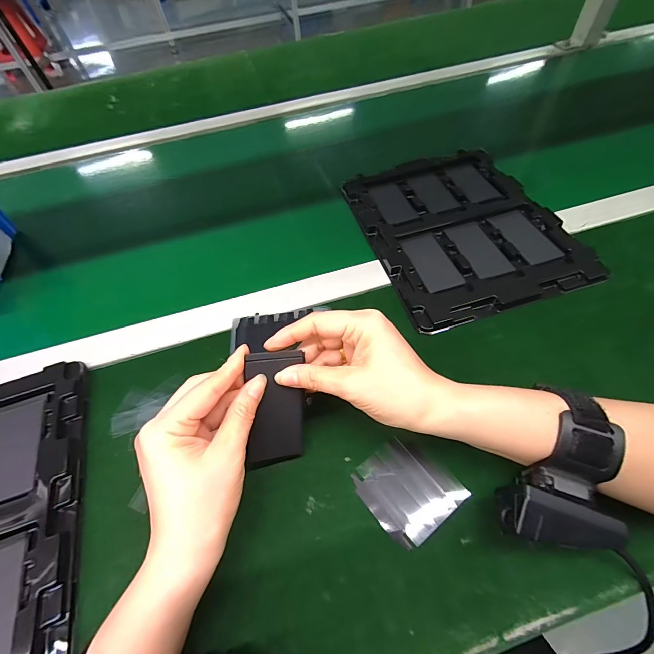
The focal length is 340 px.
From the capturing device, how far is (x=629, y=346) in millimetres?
322

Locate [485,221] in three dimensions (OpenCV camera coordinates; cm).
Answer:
(20.0, -13.4, 43.4)

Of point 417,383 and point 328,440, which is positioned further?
point 328,440

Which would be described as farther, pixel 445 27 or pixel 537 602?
pixel 445 27

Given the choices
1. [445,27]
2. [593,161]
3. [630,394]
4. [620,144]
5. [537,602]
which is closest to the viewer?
[537,602]

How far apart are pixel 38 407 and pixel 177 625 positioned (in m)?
0.247

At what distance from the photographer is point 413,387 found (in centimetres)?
22.0

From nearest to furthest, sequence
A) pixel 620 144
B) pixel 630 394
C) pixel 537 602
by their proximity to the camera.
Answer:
pixel 537 602
pixel 630 394
pixel 620 144

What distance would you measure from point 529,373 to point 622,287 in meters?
0.153

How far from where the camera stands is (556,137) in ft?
3.961

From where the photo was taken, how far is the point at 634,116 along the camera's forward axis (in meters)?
0.932

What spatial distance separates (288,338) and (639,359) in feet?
1.076

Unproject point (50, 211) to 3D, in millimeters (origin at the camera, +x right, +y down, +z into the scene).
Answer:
(-407, -170, 506)

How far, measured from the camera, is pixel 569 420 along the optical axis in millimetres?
211

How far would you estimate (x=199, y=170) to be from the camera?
0.549 metres

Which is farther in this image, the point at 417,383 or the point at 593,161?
the point at 593,161

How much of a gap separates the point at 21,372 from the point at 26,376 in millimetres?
12

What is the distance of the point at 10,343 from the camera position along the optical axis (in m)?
0.446

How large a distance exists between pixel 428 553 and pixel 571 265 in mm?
330

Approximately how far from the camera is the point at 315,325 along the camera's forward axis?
24.1cm

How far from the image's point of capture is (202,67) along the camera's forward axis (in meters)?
0.798

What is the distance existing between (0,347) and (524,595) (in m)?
0.605

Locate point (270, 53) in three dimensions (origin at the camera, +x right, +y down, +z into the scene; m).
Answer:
(-0.138, -0.661, 0.828)
